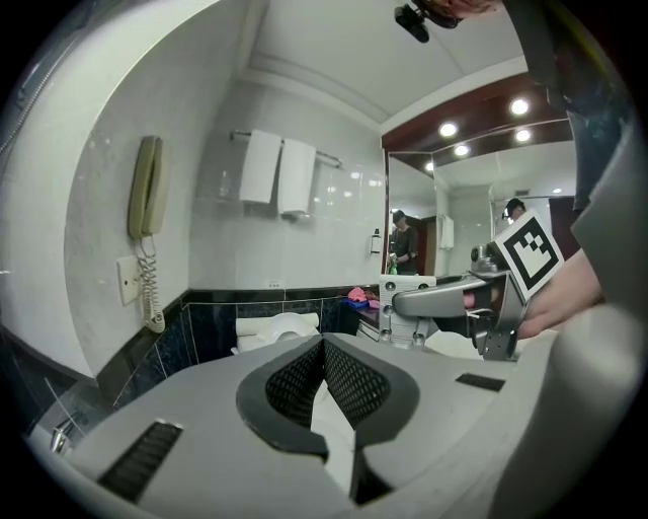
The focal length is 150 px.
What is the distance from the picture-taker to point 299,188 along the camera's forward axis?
64.7cm

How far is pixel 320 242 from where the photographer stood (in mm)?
828

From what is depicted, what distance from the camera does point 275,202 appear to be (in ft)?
2.310

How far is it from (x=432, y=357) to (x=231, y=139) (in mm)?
942

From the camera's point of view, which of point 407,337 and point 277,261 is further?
point 277,261

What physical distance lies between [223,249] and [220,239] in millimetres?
47

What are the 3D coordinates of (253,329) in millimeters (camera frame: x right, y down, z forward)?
(-303, 337, 629)

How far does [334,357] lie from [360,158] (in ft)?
3.797

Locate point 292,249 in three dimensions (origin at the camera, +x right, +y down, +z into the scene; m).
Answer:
(-0.139, -0.033, 0.758)

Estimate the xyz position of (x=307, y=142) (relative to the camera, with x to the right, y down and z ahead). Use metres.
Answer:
(-0.072, -0.648, 0.752)

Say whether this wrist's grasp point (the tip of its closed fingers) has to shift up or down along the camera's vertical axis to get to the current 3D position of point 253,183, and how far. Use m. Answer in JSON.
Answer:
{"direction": "up", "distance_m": 0.351}

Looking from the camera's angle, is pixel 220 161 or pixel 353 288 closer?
pixel 220 161

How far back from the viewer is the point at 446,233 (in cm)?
105.3

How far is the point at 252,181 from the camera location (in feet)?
1.853

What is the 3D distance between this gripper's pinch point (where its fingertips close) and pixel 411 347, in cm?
12.8

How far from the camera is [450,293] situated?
0.423 feet

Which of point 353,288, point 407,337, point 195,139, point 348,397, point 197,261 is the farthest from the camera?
point 353,288

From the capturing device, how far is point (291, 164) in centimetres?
63.6

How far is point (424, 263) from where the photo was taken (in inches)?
39.95

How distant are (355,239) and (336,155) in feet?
1.775

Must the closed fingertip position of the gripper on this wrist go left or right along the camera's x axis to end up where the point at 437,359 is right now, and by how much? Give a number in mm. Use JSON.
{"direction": "right", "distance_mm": 54}

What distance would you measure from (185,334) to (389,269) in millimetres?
1236

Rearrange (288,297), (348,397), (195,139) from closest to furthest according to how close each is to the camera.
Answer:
1. (348,397)
2. (195,139)
3. (288,297)

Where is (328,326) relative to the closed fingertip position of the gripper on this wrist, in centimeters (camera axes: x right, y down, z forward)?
(4.5, 37.8, 77.6)

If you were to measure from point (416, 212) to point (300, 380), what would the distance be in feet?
4.247

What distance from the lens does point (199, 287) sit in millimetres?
570
